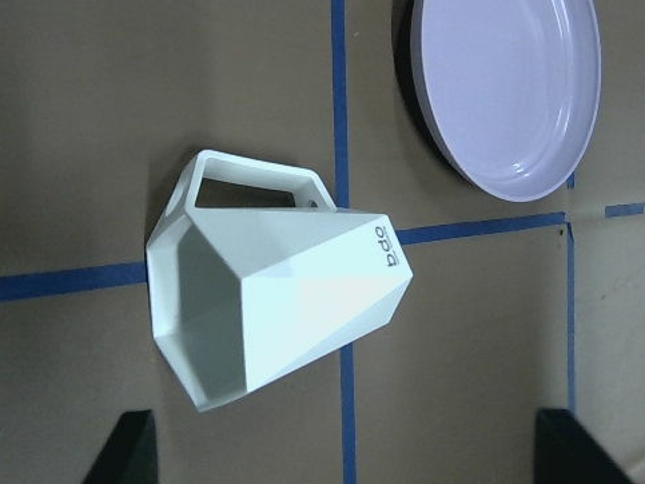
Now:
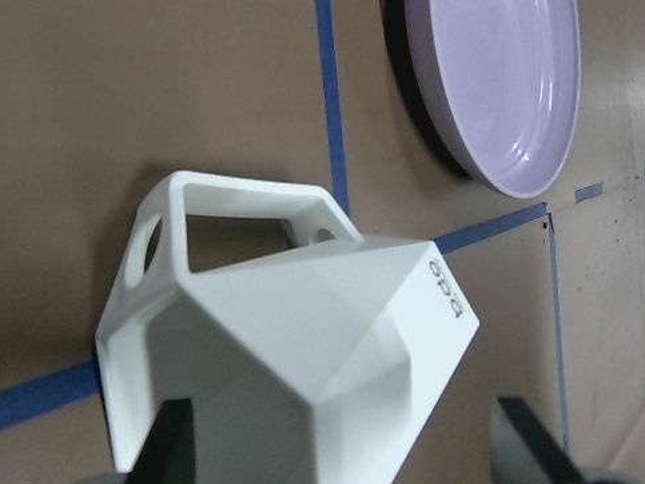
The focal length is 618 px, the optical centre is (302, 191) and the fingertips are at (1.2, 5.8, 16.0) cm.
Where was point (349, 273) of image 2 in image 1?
[303, 221]
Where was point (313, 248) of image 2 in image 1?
[295, 208]
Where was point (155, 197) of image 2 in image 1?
[191, 165]
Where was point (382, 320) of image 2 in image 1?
[316, 250]
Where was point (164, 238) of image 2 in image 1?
[187, 188]
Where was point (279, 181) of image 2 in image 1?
[286, 165]
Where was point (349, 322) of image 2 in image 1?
[288, 246]
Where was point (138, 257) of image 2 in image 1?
[175, 200]
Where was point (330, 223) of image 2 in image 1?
[316, 197]
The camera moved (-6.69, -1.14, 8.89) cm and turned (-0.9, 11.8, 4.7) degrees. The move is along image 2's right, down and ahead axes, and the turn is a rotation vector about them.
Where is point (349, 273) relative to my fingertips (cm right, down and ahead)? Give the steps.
In image 1: (303, 221)
Lens distortion: small
Corrected for the turn = (303, 221) rotated by (0.9, -11.8, -4.7) degrees = (176, 217)
Parallax in x = 176 - 349 = -173 px
Pixels from centre = 176 - 302 = -126 px
Depth = (focal length * move right - pixels from centre * move ahead) / parallax = (618 * (-6.69) - (-126) * 8.89) / (-173) = (-4134.42 - (-1120.14)) / (-173) = -3014.28 / (-173) = 17.4 cm
Right of the camera = (x - centre x) * depth / focal length = (349 - 302) * 17.4 / 618 = 1.3 cm
Down from the camera = (y - centre y) * depth / focal length = (273 - 191) * 17.4 / 618 = 2.3 cm
Offset = (right, down, depth) - fingertips = (1.3, 2.3, 17.4) - (1.2, 5.8, 16.0) = (0.1, -3.5, 1.4) cm
If I closed now, would that point be between the fingertips? no
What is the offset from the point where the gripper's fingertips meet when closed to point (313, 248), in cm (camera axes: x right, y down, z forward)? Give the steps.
In image 1: (295, 208)
Lens distortion: small
Corrected for the turn = (295, 208) rotated by (0.9, -11.8, -4.7) degrees = (167, 204)
Parallax in x = 167 - 313 = -146 px
Pixels from centre = 167 - 302 = -135 px
Depth = (focal length * move right - pixels from centre * move ahead) / parallax = (618 * (-6.69) - (-135) * 8.89) / (-146) = (-4134.42 - (-1200.15)) / (-146) = -2934.27 / (-146) = 20.1 cm
Right of the camera = (x - centre x) * depth / focal length = (313 - 302) * 20.1 / 618 = 0.4 cm
Down from the camera = (y - centre y) * depth / focal length = (248 - 191) * 20.1 / 618 = 1.9 cm
Offset = (right, down, depth) - fingertips = (0.4, 1.9, 20.1) - (1.2, 5.8, 16.0) = (-0.8, -3.9, 4.1) cm
If I closed now, would that point be between the fingertips? no
